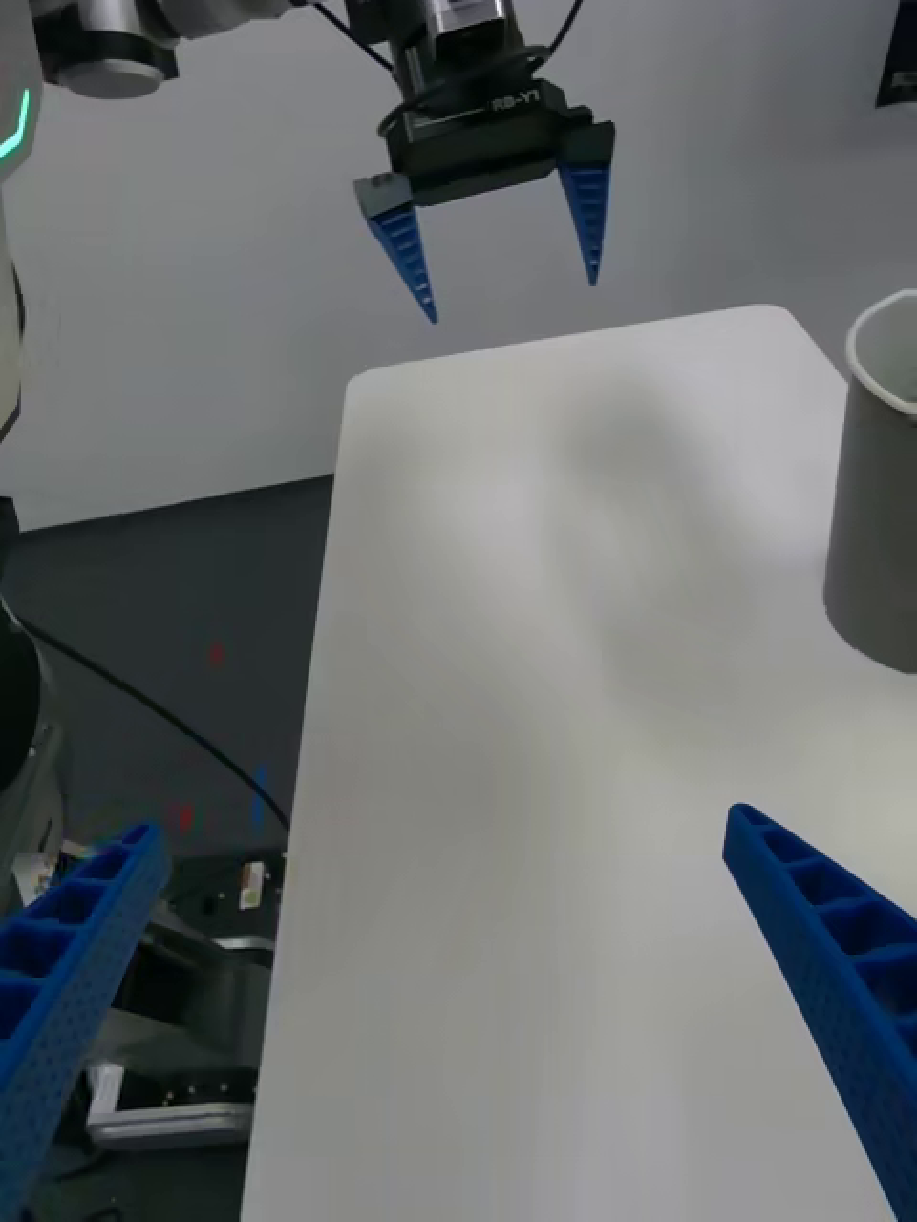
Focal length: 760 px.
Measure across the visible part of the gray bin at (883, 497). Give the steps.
Actual span ≈ 25.9 cm
Edge pixels: (870, 308), (870, 657)
Span in pixels = 657 - 308 = 349 px
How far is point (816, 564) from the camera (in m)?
0.67
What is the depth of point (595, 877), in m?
0.50
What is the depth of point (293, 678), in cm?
165.8
